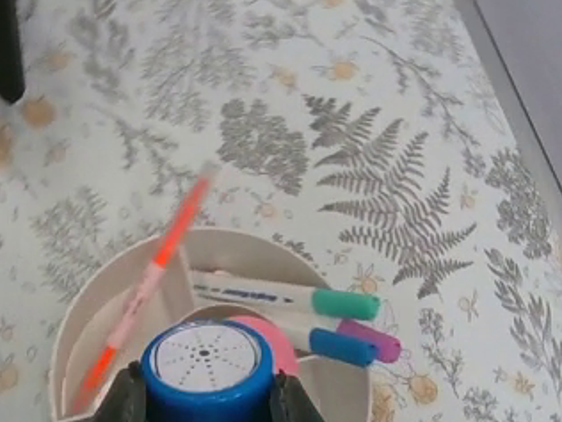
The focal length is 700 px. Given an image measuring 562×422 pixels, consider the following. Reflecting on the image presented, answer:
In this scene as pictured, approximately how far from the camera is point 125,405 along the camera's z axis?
0.115 m

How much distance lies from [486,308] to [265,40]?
0.769 feet

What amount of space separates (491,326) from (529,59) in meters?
0.205

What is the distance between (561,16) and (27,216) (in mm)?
381

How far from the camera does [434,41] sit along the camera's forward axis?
53.6 centimetres

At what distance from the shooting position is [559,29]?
514 mm

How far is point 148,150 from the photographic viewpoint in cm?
44.4

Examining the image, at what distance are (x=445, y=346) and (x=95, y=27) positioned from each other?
0.307 metres

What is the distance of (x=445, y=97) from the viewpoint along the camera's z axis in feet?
1.708

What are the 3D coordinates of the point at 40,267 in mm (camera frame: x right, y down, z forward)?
(-141, 33, 399)

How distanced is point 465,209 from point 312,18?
6.71 inches

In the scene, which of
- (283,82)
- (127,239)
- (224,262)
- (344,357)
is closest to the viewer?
(344,357)

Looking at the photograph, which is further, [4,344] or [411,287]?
[411,287]

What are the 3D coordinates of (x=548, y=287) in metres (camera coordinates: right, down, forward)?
(0.181, 0.053, 0.487)

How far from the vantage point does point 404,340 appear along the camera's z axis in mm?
444

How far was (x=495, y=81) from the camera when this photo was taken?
0.545 m

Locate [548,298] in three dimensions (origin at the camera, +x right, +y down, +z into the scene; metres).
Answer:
(0.180, 0.060, 0.484)

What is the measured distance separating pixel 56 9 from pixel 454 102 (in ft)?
0.922

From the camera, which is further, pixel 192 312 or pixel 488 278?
pixel 488 278

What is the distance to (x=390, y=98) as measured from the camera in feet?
1.665

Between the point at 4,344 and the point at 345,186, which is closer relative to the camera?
the point at 4,344

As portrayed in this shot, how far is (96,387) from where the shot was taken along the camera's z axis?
315 mm

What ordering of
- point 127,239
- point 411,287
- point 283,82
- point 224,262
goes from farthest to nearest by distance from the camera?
point 283,82 → point 411,287 → point 127,239 → point 224,262
